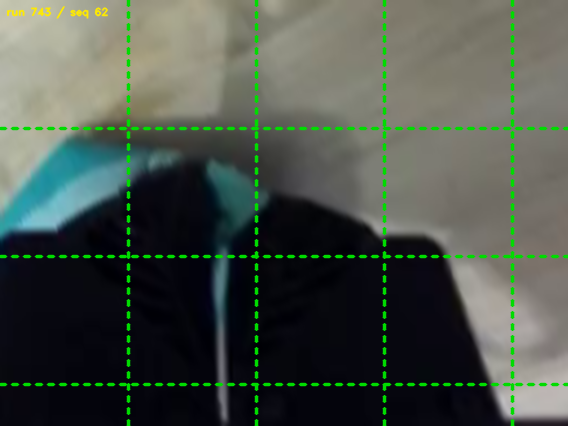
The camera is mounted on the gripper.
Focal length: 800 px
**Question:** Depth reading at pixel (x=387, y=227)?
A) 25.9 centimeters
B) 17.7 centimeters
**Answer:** A

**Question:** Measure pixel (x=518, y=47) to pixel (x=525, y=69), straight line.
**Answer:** 0.7 centimeters.

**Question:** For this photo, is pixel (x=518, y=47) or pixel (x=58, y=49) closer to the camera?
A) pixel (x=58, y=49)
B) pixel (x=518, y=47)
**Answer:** B

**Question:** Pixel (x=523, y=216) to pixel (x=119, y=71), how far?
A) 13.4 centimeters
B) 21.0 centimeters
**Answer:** A

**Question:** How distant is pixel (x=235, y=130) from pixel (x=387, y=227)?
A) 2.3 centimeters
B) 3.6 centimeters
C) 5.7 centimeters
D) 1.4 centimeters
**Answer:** C

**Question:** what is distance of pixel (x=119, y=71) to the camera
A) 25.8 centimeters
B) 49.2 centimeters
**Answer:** A

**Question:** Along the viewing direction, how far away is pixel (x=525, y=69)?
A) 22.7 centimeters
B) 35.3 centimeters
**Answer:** A

